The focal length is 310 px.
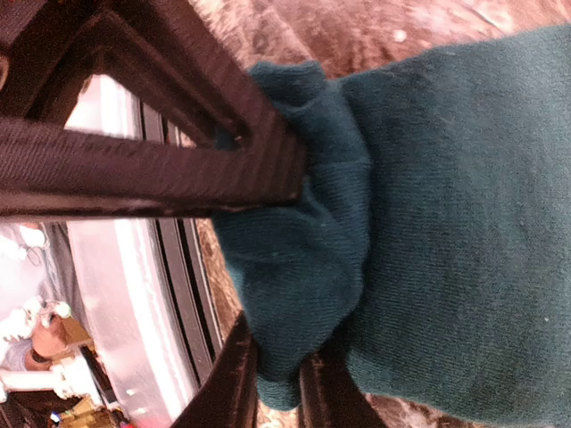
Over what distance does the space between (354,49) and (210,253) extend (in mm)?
98

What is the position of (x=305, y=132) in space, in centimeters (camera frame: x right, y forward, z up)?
(0.6, 6.4, 1.8)

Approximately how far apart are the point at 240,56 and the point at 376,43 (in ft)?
0.175

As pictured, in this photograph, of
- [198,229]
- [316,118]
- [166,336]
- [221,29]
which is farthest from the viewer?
[166,336]

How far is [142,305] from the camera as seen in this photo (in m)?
0.202

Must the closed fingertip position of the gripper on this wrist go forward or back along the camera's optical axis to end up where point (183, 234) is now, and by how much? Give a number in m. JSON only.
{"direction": "forward", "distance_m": 0.065}

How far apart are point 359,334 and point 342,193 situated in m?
0.036

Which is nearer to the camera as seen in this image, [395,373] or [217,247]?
[395,373]

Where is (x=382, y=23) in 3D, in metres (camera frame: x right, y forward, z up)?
(0.026, 0.062, 0.047)

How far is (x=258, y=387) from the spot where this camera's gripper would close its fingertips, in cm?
1.9

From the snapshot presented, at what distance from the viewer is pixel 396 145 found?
6.0 centimetres

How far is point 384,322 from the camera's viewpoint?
6.5cm

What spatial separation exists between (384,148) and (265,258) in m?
0.035

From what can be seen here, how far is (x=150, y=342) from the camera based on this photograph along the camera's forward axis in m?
0.207

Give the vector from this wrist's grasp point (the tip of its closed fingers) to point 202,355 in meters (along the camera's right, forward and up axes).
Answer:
(-0.042, 0.072, -0.047)

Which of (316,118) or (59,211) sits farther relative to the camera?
(316,118)

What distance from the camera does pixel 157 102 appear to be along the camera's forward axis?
6.8cm

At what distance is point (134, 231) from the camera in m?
0.188

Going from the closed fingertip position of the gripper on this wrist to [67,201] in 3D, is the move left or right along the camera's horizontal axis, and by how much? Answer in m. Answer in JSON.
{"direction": "left", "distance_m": 0.032}

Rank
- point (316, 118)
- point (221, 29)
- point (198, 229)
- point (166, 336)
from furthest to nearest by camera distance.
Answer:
point (166, 336) → point (198, 229) → point (221, 29) → point (316, 118)

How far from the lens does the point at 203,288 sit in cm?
13.9

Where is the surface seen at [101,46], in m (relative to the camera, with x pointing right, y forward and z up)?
(-0.042, 0.058, 0.041)

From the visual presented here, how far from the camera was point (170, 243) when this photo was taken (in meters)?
0.156

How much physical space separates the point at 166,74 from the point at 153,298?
15.8 centimetres

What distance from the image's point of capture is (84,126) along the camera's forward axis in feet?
0.950

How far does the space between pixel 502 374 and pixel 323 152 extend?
0.063 meters

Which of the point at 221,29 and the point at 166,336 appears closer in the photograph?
the point at 221,29
